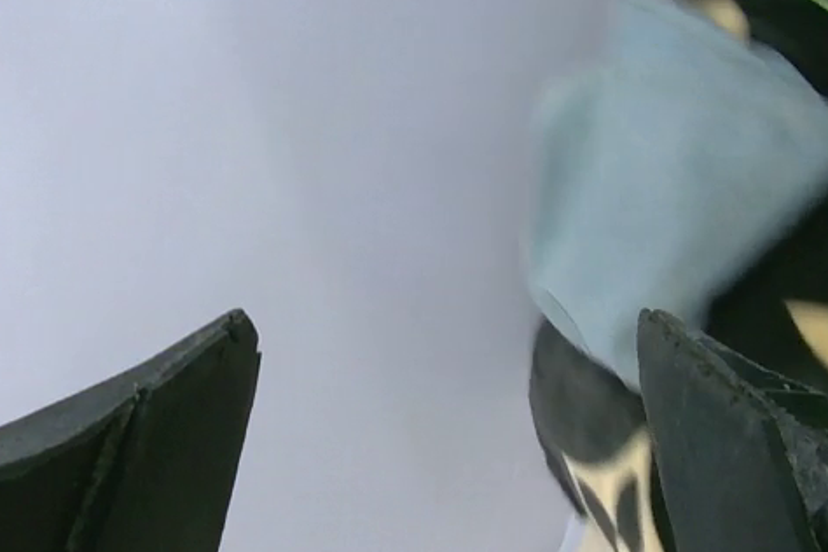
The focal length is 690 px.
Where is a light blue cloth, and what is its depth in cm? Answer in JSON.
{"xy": [685, 151], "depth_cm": 38.3}
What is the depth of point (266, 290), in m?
0.60
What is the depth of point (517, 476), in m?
0.71
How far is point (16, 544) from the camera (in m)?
0.07
